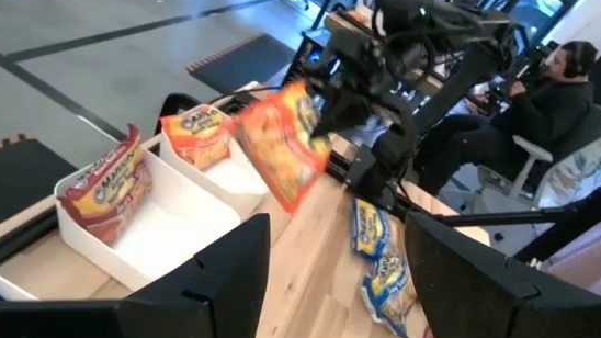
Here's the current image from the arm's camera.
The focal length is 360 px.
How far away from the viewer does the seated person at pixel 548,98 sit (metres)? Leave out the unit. 1.93
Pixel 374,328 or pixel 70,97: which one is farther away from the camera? pixel 70,97
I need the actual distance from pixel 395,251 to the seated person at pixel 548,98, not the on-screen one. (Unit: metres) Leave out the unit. 1.83
